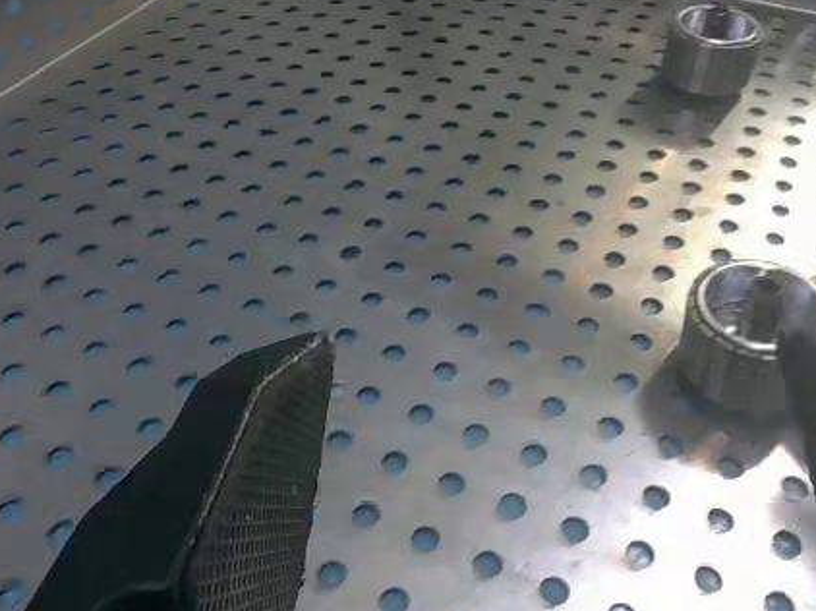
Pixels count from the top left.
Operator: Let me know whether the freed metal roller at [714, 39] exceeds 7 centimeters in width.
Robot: No.
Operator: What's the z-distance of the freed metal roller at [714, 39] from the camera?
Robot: It's 293 millimeters away.
